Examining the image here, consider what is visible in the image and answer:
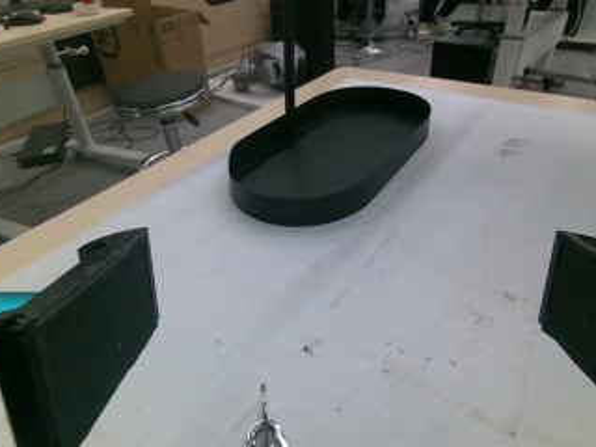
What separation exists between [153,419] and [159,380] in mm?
24

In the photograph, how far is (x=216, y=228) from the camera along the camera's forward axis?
1.196 ft

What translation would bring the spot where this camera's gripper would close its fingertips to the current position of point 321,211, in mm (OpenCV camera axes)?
(8, -18, 236)

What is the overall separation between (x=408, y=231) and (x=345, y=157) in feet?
0.475

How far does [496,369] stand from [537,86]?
2.681 meters

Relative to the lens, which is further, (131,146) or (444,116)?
(131,146)

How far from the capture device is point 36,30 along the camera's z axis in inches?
49.48

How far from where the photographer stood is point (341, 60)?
302.3 cm

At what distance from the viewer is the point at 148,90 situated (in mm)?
1308

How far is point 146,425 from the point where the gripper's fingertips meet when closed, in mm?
179

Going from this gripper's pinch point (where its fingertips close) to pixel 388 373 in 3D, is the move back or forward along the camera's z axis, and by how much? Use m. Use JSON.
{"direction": "forward", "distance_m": 0.124}

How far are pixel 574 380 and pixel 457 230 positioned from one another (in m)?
0.144

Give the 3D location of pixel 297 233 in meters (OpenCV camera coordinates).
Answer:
(-0.001, 0.009, 0.350)

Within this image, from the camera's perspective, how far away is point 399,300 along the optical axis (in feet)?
0.923

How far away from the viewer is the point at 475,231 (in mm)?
335

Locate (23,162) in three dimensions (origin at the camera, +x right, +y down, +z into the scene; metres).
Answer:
(-1.320, -0.292, 1.962)

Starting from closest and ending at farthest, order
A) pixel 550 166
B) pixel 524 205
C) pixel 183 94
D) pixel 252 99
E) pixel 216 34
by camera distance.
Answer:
pixel 524 205 → pixel 550 166 → pixel 183 94 → pixel 252 99 → pixel 216 34

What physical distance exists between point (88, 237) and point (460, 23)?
148.56 inches

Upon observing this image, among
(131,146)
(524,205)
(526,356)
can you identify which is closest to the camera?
(526,356)

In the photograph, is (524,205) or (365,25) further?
(365,25)

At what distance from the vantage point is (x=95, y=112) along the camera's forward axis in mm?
2473

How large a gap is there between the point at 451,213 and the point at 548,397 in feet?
0.579

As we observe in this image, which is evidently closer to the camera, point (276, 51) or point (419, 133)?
point (419, 133)

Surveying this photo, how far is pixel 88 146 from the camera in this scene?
6.323 feet

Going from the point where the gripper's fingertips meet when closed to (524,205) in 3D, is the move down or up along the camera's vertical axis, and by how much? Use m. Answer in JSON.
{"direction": "up", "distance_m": 0.023}

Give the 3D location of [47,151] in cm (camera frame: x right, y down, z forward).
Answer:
(-121.1, -34.7, 197.3)

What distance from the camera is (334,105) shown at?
556mm
